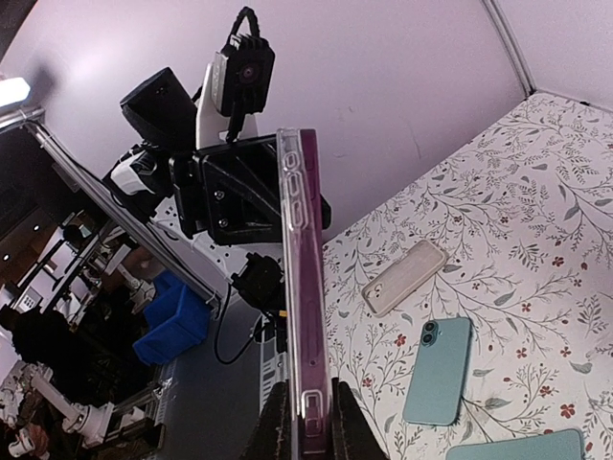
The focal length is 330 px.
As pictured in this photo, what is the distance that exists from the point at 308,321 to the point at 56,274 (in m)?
4.288

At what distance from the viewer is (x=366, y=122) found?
69.9 centimetres

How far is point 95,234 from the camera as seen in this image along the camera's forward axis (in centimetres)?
77.4

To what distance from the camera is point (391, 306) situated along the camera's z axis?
0.492 metres

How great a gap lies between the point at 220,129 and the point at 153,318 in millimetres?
866

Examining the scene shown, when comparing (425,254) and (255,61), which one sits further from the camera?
(425,254)

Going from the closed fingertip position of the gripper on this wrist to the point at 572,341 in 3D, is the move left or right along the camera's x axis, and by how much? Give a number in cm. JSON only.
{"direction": "right", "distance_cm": 29.4}

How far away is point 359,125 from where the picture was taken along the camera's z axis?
701 millimetres

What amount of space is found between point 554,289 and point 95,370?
3416mm

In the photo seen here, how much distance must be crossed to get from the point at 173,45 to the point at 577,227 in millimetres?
793

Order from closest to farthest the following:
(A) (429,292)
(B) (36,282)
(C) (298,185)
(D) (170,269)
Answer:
1. (C) (298,185)
2. (A) (429,292)
3. (D) (170,269)
4. (B) (36,282)

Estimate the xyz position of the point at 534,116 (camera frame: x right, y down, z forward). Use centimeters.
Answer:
(48.9, -24.1, 55.9)

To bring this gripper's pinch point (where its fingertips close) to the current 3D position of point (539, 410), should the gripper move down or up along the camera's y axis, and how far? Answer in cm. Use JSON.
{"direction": "down", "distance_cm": 13.8}

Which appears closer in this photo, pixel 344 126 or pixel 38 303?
pixel 344 126

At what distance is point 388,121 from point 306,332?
69.5 cm

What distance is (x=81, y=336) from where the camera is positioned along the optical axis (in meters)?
2.559

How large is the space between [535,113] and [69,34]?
1.059 m

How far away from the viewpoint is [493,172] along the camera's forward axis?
21.43 inches

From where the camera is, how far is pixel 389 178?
2.531 feet

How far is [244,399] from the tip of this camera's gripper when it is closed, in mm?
538

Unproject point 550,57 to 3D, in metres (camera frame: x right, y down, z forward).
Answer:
(0.530, -0.374, 0.509)

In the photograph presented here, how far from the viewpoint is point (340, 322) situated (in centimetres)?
54.6

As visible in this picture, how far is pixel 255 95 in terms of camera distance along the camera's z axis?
0.206 m

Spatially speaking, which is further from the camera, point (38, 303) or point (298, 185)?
point (38, 303)

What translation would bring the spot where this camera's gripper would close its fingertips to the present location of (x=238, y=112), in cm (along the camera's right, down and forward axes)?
(-4.8, -13.1, 11.6)

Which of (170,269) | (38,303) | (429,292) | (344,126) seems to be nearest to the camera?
(429,292)

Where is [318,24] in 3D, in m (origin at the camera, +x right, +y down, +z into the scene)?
(0.021, -0.420, 0.585)
